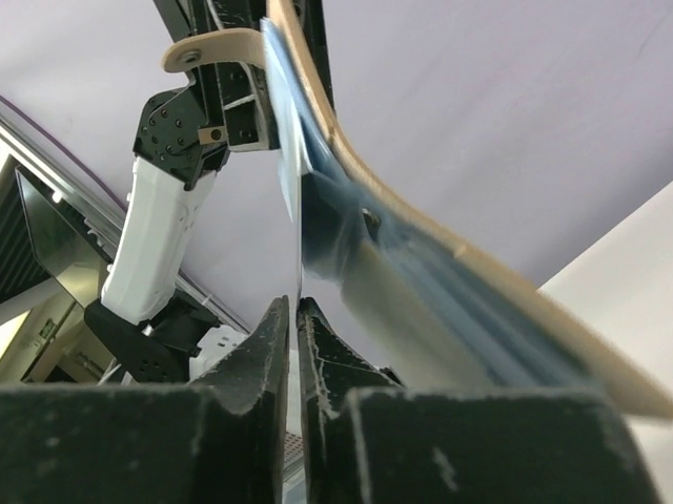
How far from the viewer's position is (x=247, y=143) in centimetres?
23.4

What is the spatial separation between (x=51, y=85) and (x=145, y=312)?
523 mm

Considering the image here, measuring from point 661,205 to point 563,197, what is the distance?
114 mm

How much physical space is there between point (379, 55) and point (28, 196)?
0.59 meters

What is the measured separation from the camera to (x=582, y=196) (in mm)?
666

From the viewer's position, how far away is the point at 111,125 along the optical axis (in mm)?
726

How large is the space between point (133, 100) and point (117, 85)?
3.3cm

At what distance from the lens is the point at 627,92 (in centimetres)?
61.7

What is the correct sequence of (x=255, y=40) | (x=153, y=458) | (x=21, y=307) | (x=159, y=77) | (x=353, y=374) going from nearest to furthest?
(x=153, y=458) < (x=353, y=374) < (x=255, y=40) < (x=159, y=77) < (x=21, y=307)

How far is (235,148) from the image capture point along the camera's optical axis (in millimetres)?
242

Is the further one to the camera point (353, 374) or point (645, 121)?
point (645, 121)

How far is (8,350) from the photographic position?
4482 mm

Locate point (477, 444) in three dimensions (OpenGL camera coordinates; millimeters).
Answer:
(10, -13, -32)

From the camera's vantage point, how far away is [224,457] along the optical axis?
37 millimetres

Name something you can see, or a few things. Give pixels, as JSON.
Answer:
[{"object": "sleeves", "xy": [402, 284]}]

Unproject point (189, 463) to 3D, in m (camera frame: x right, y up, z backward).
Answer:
(-0.010, -0.014, -0.030)

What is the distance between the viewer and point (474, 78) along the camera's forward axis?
63.6 cm

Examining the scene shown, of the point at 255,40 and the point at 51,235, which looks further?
the point at 51,235
